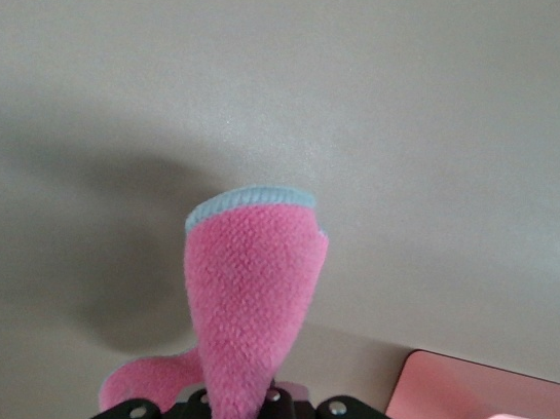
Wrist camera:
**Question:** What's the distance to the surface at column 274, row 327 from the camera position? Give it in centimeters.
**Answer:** About 11.9 cm.

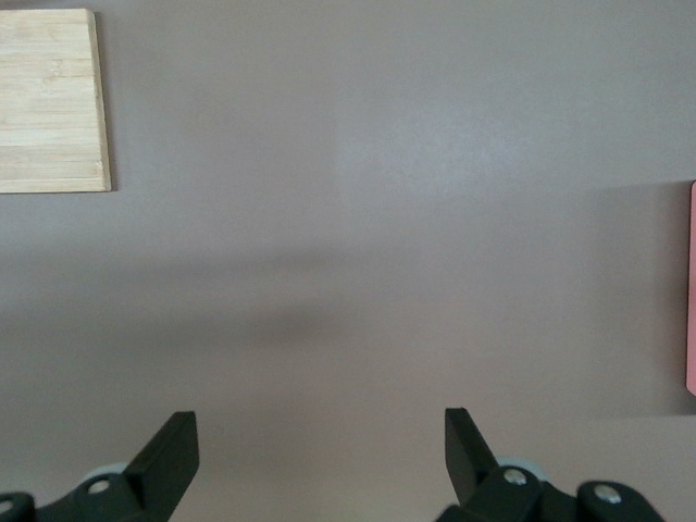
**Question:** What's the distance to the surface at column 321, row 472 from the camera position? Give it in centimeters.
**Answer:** About 64.5 cm.

